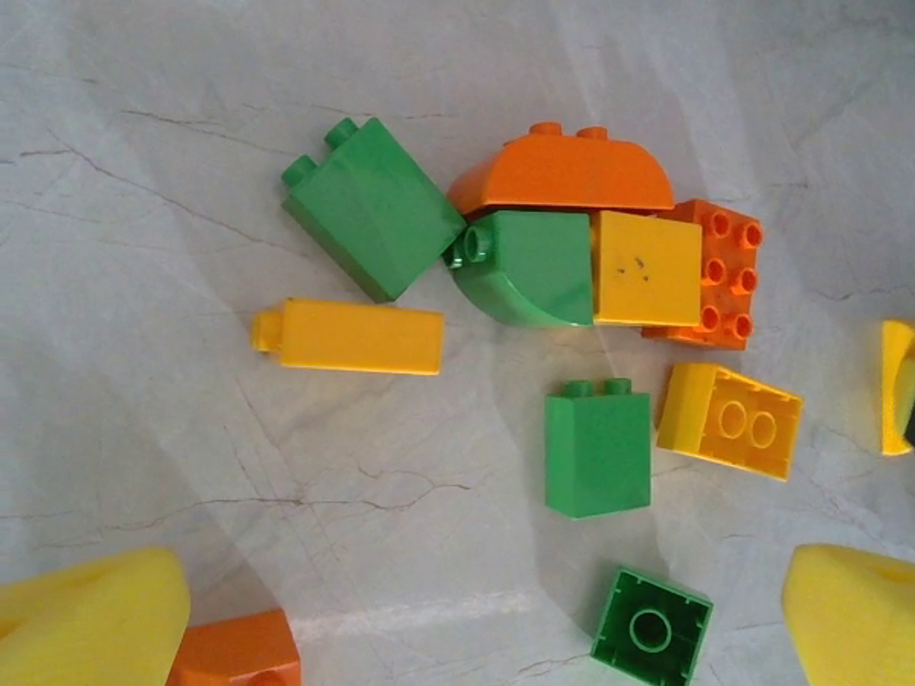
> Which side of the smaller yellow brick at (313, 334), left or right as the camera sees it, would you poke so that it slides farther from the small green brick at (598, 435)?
right
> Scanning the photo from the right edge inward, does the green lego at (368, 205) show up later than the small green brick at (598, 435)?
yes
